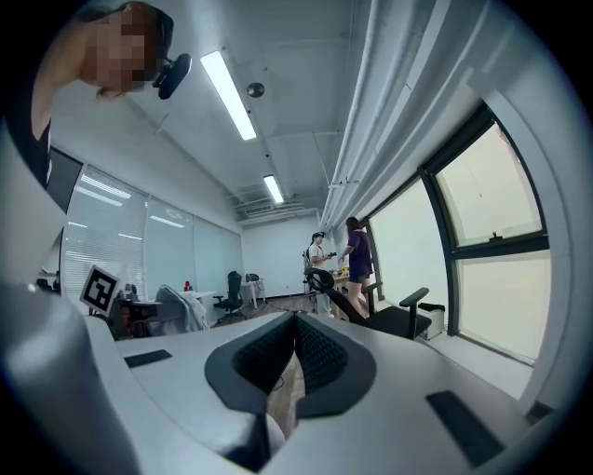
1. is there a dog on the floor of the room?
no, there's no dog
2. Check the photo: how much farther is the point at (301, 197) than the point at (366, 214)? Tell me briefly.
By about 1.94 metres.
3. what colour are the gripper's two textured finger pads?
they're black.
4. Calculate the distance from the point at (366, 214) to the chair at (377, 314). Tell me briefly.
Roughly 1.96 metres in a straight line.
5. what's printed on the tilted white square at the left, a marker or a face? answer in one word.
marker
